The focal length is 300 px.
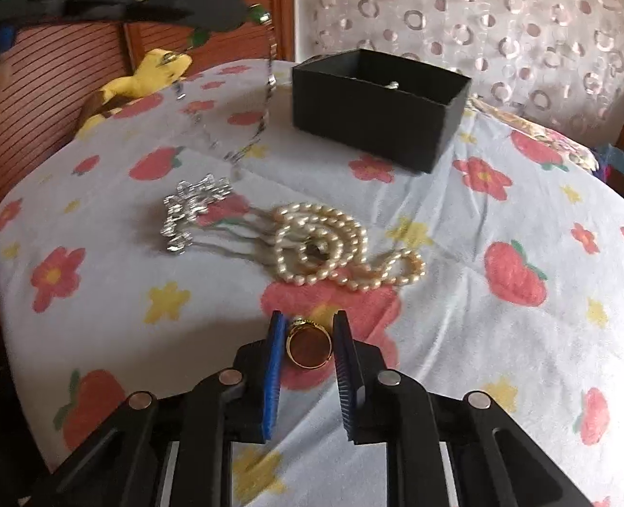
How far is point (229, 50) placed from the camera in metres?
0.90

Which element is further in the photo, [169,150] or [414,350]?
[169,150]

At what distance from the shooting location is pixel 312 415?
0.11 meters

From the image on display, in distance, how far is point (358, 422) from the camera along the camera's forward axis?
6.9cm

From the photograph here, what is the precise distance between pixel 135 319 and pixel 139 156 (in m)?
0.17

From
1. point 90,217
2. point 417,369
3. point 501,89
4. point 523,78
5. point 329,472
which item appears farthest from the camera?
point 501,89

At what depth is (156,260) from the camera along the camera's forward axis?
0.505 feet

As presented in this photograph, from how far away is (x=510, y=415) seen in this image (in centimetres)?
9.8

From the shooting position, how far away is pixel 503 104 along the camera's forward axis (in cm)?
147.5

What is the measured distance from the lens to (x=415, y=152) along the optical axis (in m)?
0.19

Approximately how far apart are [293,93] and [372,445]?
9.56 inches

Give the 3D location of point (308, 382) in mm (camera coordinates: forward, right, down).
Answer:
(115, -2, 53)

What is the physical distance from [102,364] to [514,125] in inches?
52.04

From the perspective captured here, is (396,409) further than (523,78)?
No

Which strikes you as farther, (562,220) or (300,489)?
(562,220)

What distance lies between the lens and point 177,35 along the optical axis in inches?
26.93

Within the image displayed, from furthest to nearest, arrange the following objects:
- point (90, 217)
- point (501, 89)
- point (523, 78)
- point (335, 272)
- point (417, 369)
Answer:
1. point (501, 89)
2. point (523, 78)
3. point (90, 217)
4. point (335, 272)
5. point (417, 369)

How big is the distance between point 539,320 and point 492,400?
0.10m

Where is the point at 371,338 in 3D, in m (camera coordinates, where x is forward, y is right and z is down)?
(0.127, 0.026, 0.038)

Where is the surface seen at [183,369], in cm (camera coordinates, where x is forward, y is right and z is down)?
(11.6, -5.7, 5.2)

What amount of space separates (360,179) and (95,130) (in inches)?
13.52

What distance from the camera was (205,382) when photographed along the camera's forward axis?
7.3 centimetres

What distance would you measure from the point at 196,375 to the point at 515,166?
0.30 m
